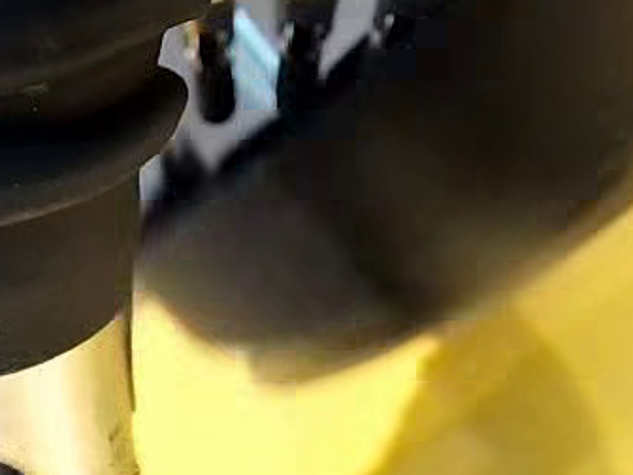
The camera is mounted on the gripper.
Is the spot at <628, 25> less than 0.3 m away from where the picture was taken?
Answer: Yes
Estimate, in the real 3D scene, the distance from the spot at <17, 434> to the spot at <113, 406>. Give it in m.
Answer: 0.014 m
What's the range from the camera to the spot at <46, 474>? Give it in m.
Answer: 0.080 m
Let me know the depth of the spot at <358, 276>. Give it in m.
Answer: 0.121 m
distance from camera to the spot at <178, 80>? Give it in m.
Answer: 0.075 m
Distance of the spot at <113, 406> from the lens? Give it in m.
Answer: 0.083 m
Can you tell how far the spot at <159, 74> is from the camera? Give it in m.
Answer: 0.071 m
